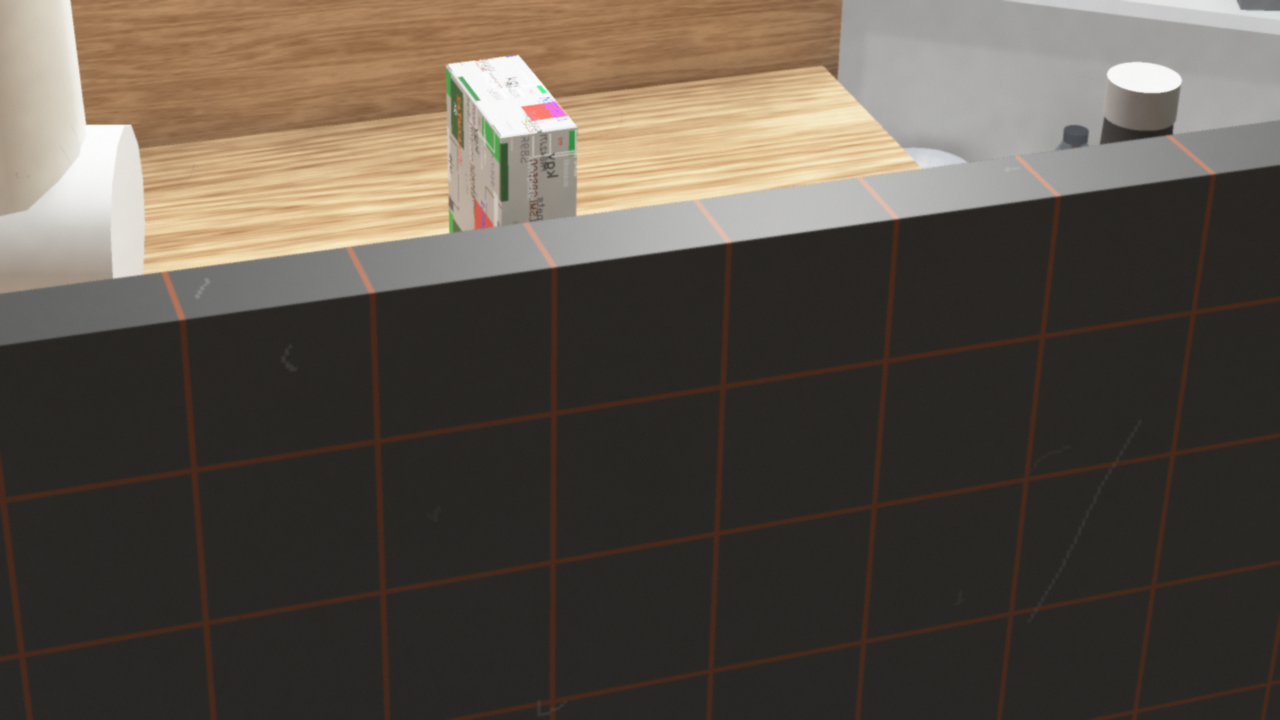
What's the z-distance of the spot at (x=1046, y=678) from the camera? 0.62 m
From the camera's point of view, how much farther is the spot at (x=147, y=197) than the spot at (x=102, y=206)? 0.45 m
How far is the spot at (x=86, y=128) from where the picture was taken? 1.20 m
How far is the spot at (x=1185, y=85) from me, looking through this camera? 3.14 m
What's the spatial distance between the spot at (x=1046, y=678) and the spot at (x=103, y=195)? 0.67 m
